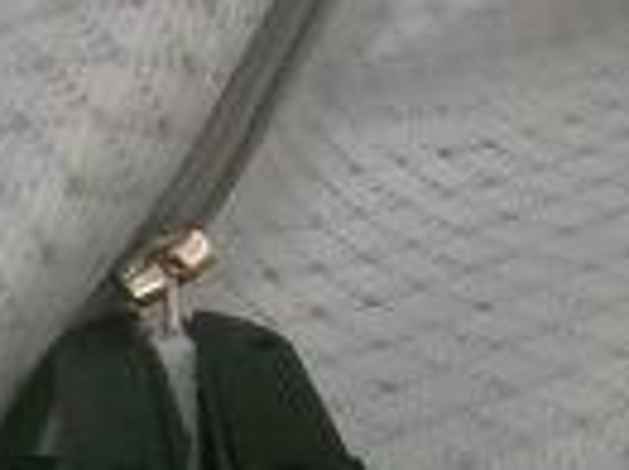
**If I'm looking through this camera, how far away is the point at [367, 429]? A rough figure will do.**
147 millimeters

**What's the extra depth of the point at [357, 88] beyond the point at [141, 338]? A rough figure will do.**
75 millimeters

**What's the z-distance of the point at [391, 429] from the camera? A rough figure will do.**
149 millimeters

**What distance separates the point at [50, 151] from the camera? A rough figure will do.**
94 millimeters

**Depth to the point at [36, 419], please. A rough figure will do.**
96 millimeters

